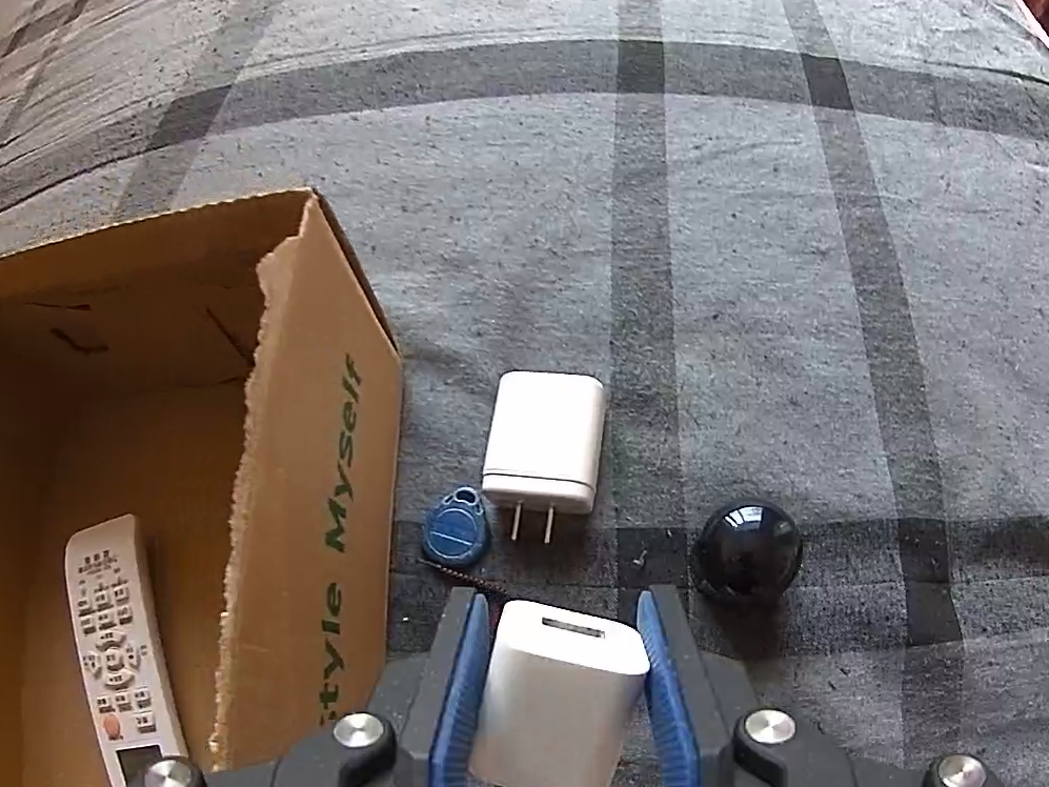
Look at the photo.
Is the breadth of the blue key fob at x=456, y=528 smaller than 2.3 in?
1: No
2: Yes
2: Yes
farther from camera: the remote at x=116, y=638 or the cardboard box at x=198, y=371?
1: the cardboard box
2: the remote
1: the cardboard box
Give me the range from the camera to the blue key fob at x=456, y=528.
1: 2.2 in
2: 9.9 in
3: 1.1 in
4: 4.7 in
2: 9.9 in
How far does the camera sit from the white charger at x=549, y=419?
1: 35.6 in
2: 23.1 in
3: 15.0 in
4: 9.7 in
4: 9.7 in
